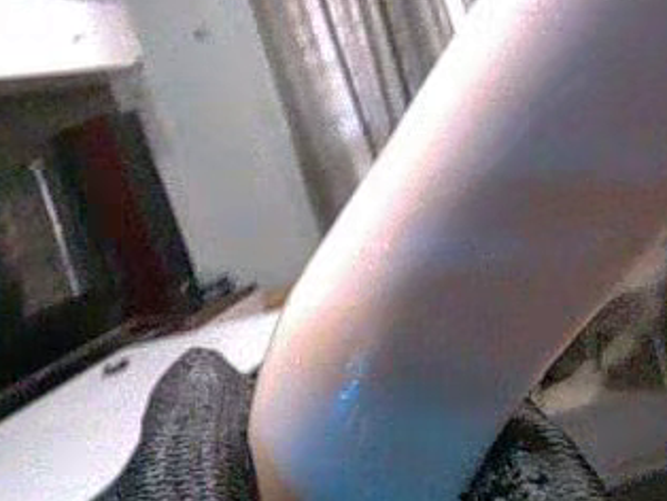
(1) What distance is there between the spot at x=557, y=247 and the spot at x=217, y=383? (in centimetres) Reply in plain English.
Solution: Going straight from the spot at x=557, y=247 to the spot at x=217, y=383 covers 3.6 centimetres.
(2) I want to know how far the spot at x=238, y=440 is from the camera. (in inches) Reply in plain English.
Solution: The spot at x=238, y=440 lies at roughly 3.0 inches from the camera.
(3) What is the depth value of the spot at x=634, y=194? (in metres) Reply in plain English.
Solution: The spot at x=634, y=194 sits 0.070 metres from the camera.
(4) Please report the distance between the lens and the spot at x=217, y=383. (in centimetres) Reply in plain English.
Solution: The estimated depth of the spot at x=217, y=383 from the camera is 8.5 centimetres.
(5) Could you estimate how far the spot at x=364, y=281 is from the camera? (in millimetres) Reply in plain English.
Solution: From where the picture was taken, the spot at x=364, y=281 is about 71 millimetres away.
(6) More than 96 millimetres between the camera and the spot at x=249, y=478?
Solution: No
